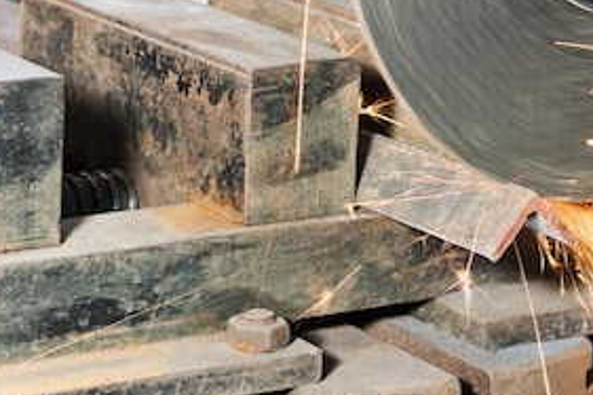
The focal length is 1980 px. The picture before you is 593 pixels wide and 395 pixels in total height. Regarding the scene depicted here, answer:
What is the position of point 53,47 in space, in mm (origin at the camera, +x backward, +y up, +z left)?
(-2464, 186, 300)

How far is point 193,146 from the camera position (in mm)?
2201

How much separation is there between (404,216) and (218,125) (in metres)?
0.22

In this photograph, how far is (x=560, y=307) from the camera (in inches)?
88.8

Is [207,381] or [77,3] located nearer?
[207,381]

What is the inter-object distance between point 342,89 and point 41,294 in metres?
0.40

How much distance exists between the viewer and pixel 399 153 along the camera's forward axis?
221 centimetres

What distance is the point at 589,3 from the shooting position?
215 centimetres

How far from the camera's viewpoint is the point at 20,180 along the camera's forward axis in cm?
203

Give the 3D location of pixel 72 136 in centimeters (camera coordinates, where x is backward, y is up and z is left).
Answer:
(-244, 8, 27)

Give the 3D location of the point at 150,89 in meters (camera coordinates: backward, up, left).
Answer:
(-2.27, 0.12, 0.17)

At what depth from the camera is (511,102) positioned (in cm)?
213

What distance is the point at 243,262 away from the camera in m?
2.11

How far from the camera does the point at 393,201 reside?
2.16 metres

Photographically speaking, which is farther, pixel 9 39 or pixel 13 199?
pixel 9 39

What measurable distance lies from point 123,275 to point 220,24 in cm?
42

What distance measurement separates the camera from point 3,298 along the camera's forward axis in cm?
199

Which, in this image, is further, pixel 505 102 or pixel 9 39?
pixel 9 39

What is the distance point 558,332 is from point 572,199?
0.55 ft

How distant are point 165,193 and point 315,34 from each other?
12.7 inches

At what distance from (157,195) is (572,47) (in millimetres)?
507
